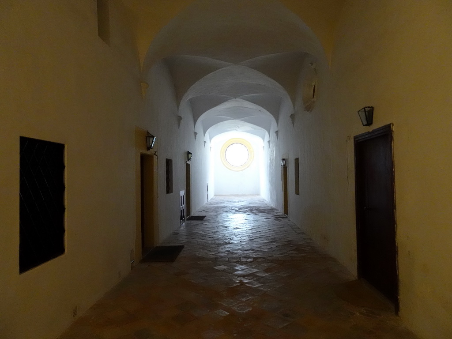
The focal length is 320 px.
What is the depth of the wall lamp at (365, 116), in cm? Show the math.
Endpoints: (366, 106), (366, 126)
Real span ≈ 23.8 cm
Apparent span = 126 - 106 = 20 px
Depth = focal length × real span / apparent span = 320 × 23.8 / 20 = 380.8 cm
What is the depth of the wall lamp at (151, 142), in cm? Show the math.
Endpoints: (152, 134), (147, 150)
Real span ≈ 31.9 cm
Apparent span = √((152 - 147)² + (150 - 134)²) = 17 px
Depth = focal length × real span / apparent span = 320 × 31.9 / 17 = 600.5 cm
